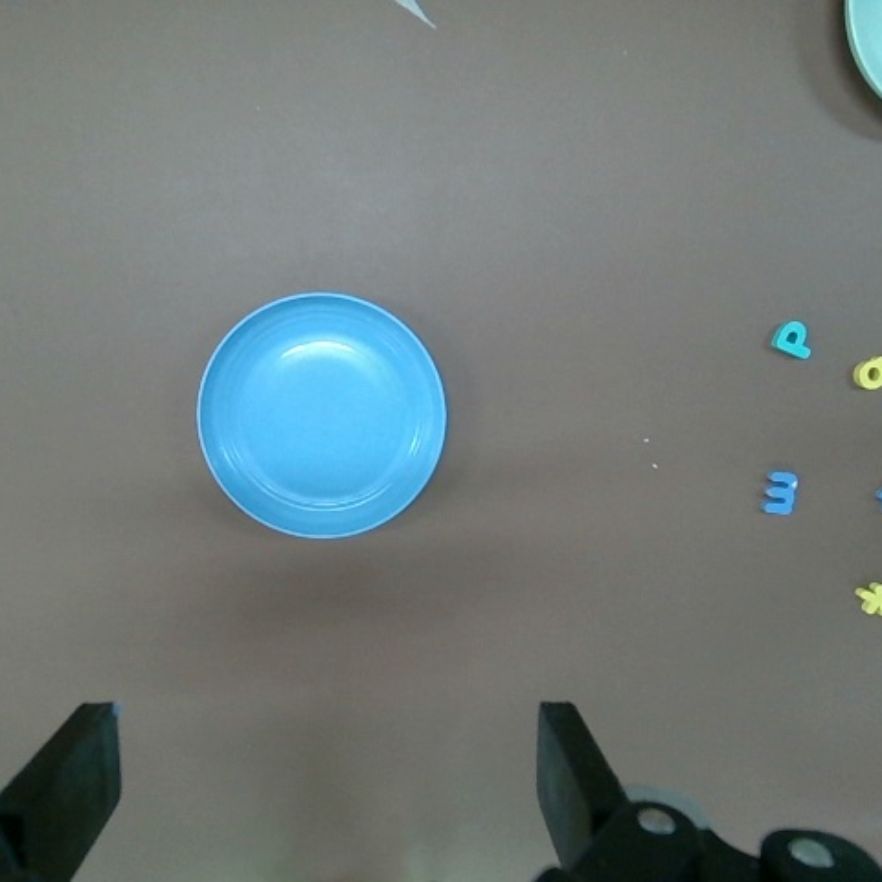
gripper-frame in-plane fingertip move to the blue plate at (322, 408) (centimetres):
left: 3, up: 6
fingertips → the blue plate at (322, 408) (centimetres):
43
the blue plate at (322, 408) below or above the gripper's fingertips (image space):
above
